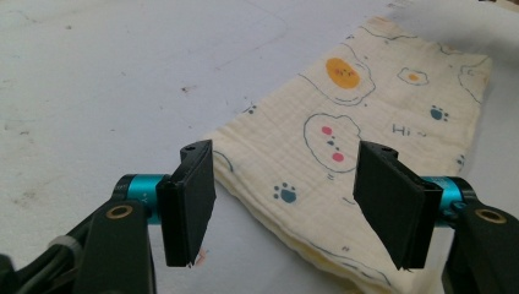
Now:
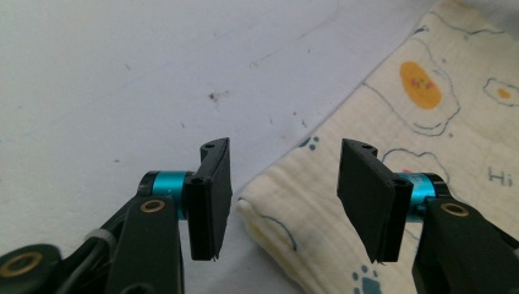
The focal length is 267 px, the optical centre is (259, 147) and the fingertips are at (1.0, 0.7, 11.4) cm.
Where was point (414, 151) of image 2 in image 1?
[333, 115]
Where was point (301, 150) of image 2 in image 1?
[243, 114]
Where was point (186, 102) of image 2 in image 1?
[165, 93]
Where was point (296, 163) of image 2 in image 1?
[238, 122]
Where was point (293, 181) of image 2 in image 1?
[235, 133]
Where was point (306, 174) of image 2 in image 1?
[245, 128]
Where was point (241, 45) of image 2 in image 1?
[208, 57]
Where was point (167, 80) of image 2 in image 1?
[151, 80]
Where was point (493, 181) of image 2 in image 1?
[396, 133]
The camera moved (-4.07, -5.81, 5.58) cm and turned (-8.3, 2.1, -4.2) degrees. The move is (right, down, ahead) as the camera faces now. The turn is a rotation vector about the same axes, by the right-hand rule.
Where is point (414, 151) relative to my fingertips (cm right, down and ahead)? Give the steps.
Same point in image 1: (333, 115)
Lens distortion: small
Without the rotation = (333, 115) rotated by (8.3, -2.1, 4.2) degrees = (328, 81)
Disparity in x = 328 − 414 = -86 px
Pixels from centre = 328 − 259 = 69 px
Depth = (focal length × move right − pixels from centre × move ahead) / disparity = (267 × (-4.07) − 69 × 5.58) / (-86) = (-1086.69 − 385.02) / (-86) = -1471.71 / (-86) = 17.1 cm
Right of the camera = (x − centre x) × depth / focal length = (414 − 259) × 17.1 / 267 = 9.9 cm
Down from the camera = (y − centre y) × depth / focal length = (151 − 147) × 17.1 / 267 = 0.3 cm
From the fingertips = (right, down, depth) − fingertips = (9.9, 0.3, 17.1) − (1.0, 0.7, 11.4) = (8.9, -0.4, 5.7) cm
Between the fingers? no
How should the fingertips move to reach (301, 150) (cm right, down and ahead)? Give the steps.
Same point in image 1: (243, 114)
Lens distortion: small
Without the rotation = (243, 114) rotated by (8.3, -2.1, 4.2) degrees = (237, 72)
Disparity in y = 72 − 150 = -78 px
Pixels from centre = 72 − 147 = -75 px
Depth = (focal length × move down − pixels from centre × move ahead) / disparity = (267 × (-5.81) − (-75) × 5.58) / (-78) = (-1551.27 − (-418.5)) / (-78) = -1132.77 / (-78) = 14.5 cm
Right of the camera = (x − centre x) × depth / focal length = (301 − 259) × 14.5 / 267 = 2.3 cm
Down from the camera = (y − centre y) × depth / focal length = (150 − 147) × 14.5 / 267 = 0.2 cm
From the fingertips = (right, down, depth) − fingertips = (2.3, 0.2, 14.5) − (1.0, 0.7, 11.4) = (1.3, -0.5, 3.1) cm
Between the fingers? no
